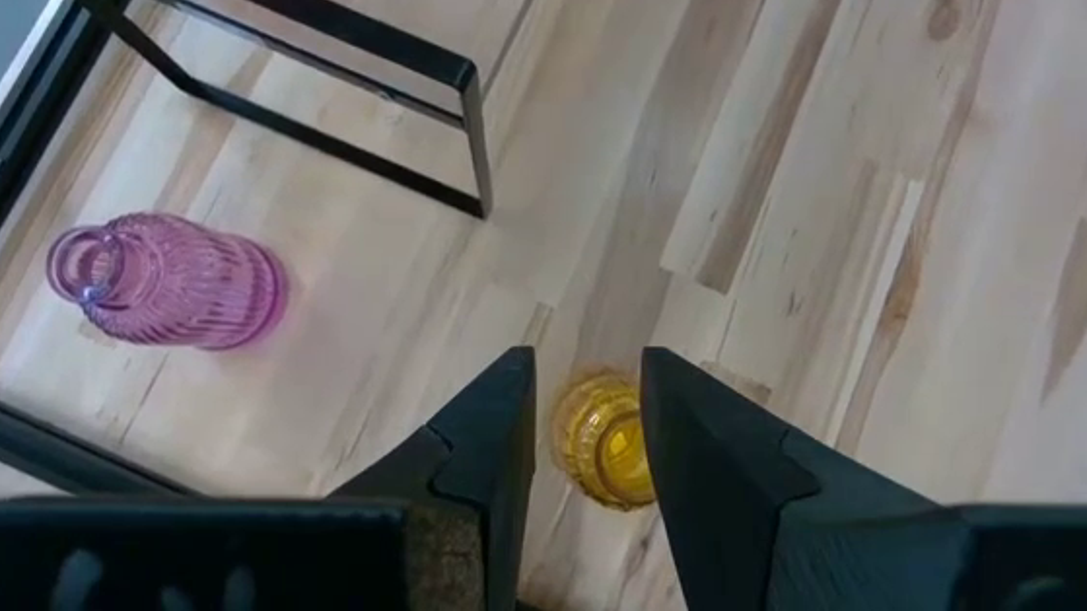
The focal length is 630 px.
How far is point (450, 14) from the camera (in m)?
0.234
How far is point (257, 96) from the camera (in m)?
0.381
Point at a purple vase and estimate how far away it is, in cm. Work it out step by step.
Location: (174, 283)
Edge pixels: (161, 345), (172, 217)
Size in the image = sqrt((172 - 161)**2 + (345 - 217)**2) = 128 px
Physical size ~ 5.8 cm
Distance from the camera = focal length * physical size / size in the image = 630 * 5.8 / 128 = 28.5 cm
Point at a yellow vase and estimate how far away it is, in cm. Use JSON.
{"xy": [597, 427], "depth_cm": 26.4}
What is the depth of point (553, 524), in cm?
35.0
